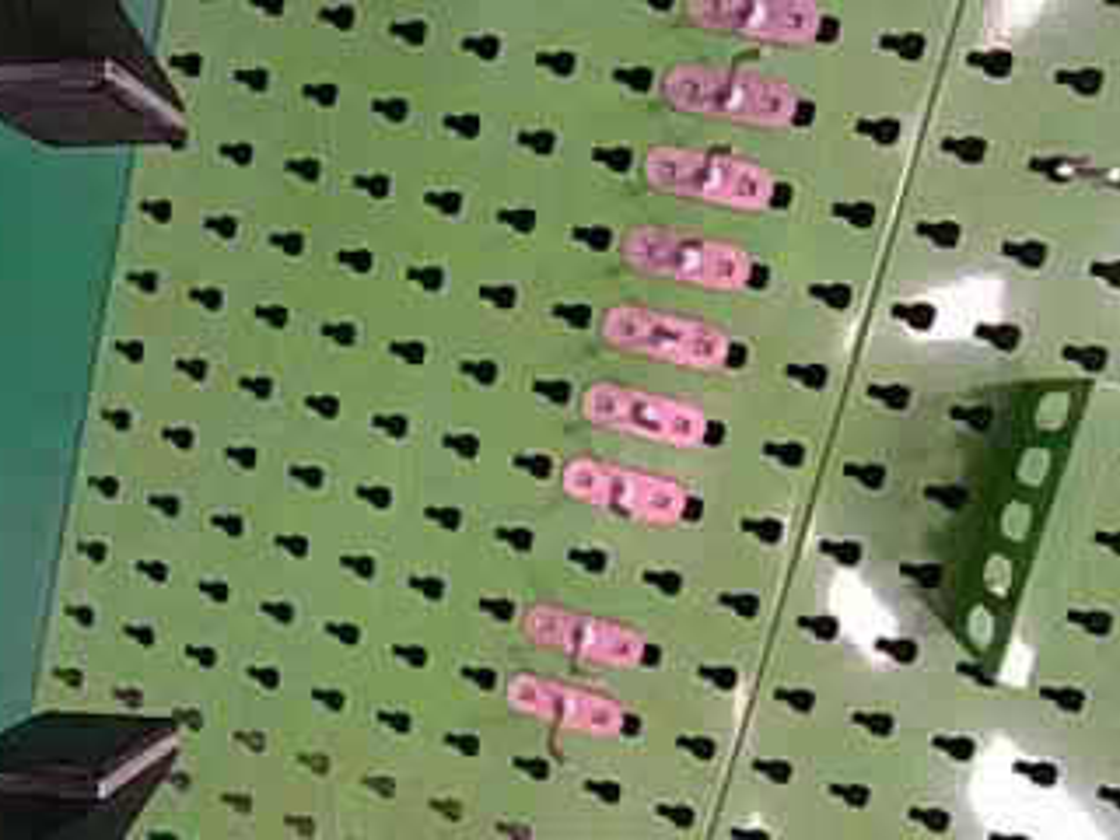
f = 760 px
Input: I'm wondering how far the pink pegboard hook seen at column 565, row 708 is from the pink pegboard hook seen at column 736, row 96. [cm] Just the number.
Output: 41.9
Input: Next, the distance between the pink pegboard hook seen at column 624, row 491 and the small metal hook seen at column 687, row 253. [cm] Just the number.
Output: 16.1
